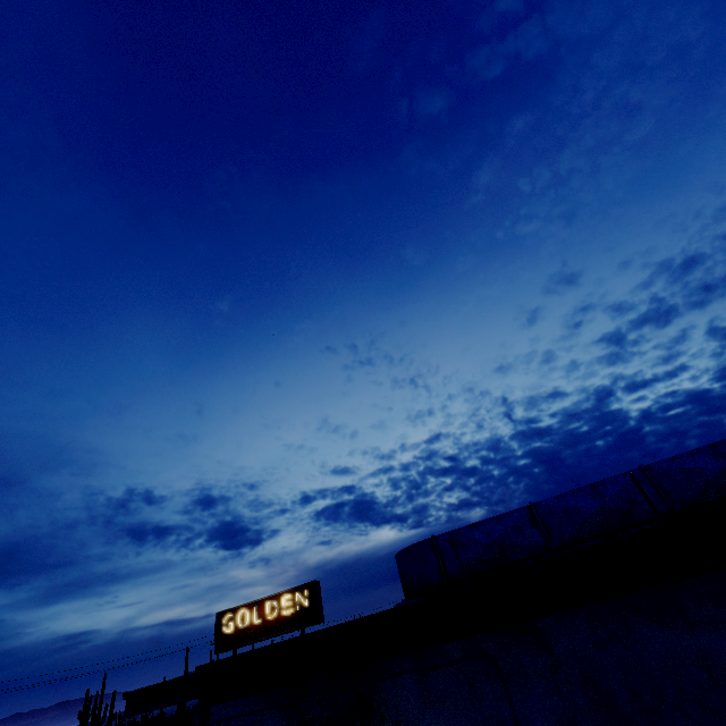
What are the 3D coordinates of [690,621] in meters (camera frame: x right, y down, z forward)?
(1.78, 1.41, 1.98)

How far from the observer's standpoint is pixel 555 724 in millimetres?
1993

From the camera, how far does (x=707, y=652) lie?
1897 millimetres

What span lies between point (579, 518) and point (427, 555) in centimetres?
143

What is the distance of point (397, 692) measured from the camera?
235 cm

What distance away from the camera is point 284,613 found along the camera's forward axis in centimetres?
1566

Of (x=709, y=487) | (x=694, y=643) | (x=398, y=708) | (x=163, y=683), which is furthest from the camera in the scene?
(x=163, y=683)

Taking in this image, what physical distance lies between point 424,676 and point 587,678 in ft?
3.08

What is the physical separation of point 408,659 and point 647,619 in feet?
4.73

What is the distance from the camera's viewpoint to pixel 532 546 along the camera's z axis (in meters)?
3.26

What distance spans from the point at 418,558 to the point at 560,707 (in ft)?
5.60

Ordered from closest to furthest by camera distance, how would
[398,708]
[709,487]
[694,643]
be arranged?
[694,643] → [398,708] → [709,487]

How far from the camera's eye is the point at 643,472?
10.5 ft

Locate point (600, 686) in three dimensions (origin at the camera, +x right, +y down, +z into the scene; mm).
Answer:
(1305, 1778, 1993)

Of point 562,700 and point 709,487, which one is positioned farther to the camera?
point 709,487

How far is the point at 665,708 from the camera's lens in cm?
186

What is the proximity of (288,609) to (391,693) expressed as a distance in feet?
53.2

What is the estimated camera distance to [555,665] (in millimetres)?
2107

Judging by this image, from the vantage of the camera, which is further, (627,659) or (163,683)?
(163,683)

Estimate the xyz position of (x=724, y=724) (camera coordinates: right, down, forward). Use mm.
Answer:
(1756, 1756, 1765)

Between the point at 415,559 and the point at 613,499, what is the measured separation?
1895 millimetres

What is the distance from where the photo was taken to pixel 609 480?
3.27 meters

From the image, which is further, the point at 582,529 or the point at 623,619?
the point at 582,529
